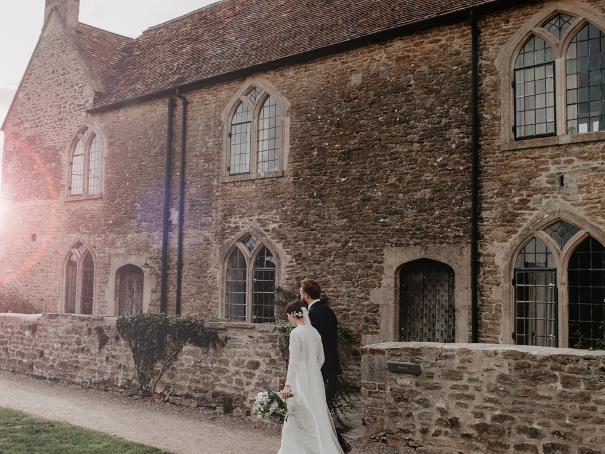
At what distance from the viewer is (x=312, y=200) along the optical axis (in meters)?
13.5

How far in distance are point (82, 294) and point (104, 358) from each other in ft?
24.4

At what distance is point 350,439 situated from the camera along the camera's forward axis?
28.0ft

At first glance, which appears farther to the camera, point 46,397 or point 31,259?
point 31,259

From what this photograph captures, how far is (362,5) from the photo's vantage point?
46.5 ft

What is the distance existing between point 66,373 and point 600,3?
1241 cm

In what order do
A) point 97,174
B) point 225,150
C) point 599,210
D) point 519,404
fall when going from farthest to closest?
point 97,174 → point 225,150 → point 599,210 → point 519,404

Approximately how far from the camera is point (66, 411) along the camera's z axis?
9.77m

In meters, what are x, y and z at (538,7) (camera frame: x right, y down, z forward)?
(4.31, -4.02, 11.23)

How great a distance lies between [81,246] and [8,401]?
8679 millimetres

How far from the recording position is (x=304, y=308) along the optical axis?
711 cm

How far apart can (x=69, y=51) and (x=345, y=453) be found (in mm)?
17124

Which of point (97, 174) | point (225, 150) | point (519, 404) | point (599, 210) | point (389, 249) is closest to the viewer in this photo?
point (519, 404)

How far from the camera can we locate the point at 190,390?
1032 centimetres

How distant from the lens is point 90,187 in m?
18.5

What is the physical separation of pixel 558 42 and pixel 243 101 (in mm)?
7320

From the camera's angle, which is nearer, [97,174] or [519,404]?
[519,404]

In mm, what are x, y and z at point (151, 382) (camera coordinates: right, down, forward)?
(-2801, 2867, 10899)

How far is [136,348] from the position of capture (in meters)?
11.2

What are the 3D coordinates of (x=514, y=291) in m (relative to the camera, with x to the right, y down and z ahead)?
(3.80, 1.16, 11.14)

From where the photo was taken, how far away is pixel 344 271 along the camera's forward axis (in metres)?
12.8

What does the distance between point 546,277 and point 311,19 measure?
8372 mm

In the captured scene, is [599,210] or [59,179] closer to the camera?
[599,210]
